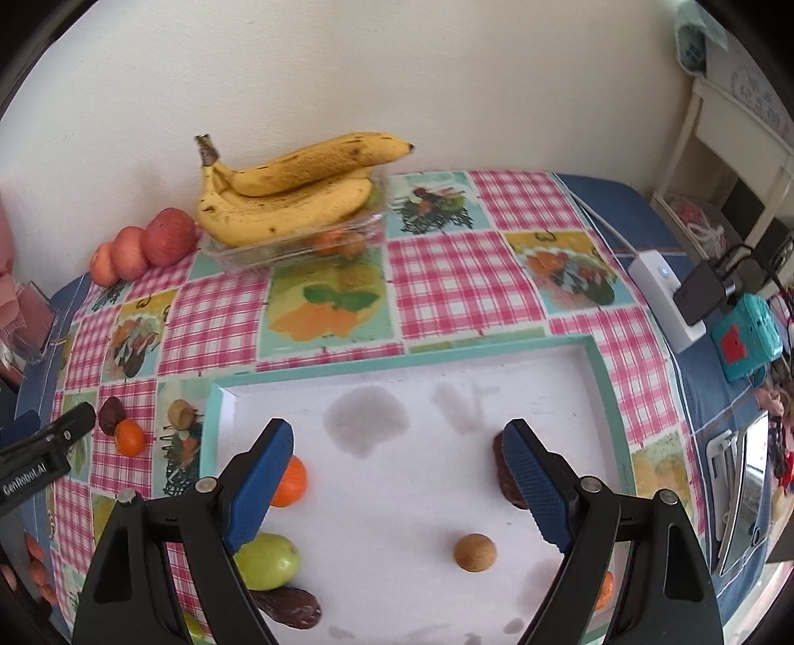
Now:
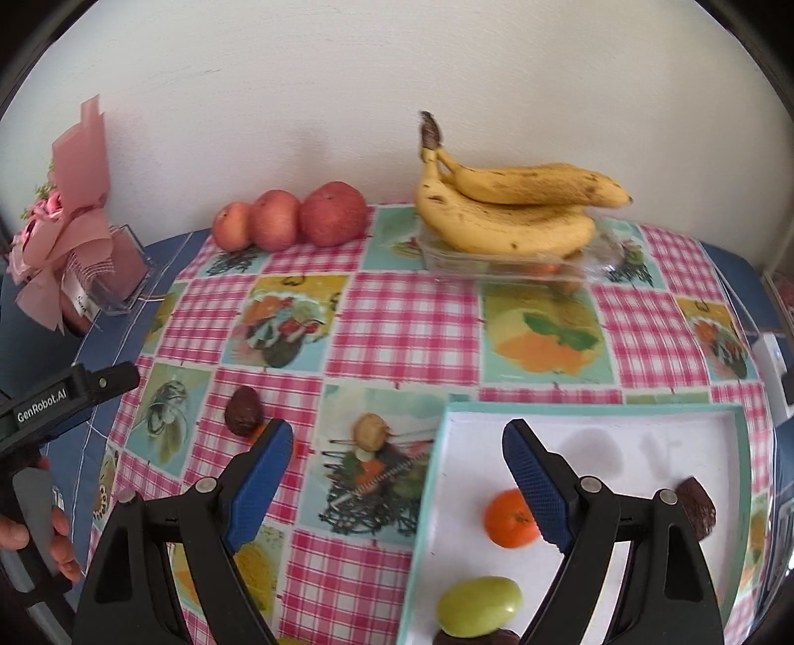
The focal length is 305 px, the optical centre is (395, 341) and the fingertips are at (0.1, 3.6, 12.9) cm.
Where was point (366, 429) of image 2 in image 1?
[173, 412]
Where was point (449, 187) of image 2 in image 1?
[226, 193]
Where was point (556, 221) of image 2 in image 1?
[316, 194]
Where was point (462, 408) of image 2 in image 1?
[227, 383]
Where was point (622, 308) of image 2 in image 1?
[419, 258]
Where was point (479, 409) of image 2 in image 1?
[248, 382]
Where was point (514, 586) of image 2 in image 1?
[285, 542]
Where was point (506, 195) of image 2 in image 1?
[274, 185]
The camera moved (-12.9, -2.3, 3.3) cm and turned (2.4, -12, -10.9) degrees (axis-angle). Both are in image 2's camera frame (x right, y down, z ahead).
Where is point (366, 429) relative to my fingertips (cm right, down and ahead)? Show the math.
Match in image 1: (173, 412)
Lens distortion: too large to triangulate
Depth ≈ 19.8 cm
Right of the camera ≈ -2.0 cm
Down from the camera ≈ 5.9 cm
Offset = (right, down, depth) - fingertips = (-2.0, 5.9, 19.8) - (0.1, 3.6, 12.9) = (-2.1, 2.3, 6.9) cm
Is that point where the fingertips would close? no
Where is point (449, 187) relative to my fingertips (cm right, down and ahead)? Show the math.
Match in image 1: (226, 193)
Lens distortion: too large to triangulate
Depth ≈ 23.7 cm
Right of the camera ≈ 4.7 cm
Down from the camera ≈ -13.3 cm
Offset = (right, down, depth) - fingertips = (4.7, -13.3, 23.7) - (0.1, 3.6, 12.9) = (4.6, -16.9, 10.8) cm
Is that point where the fingertips would close? no
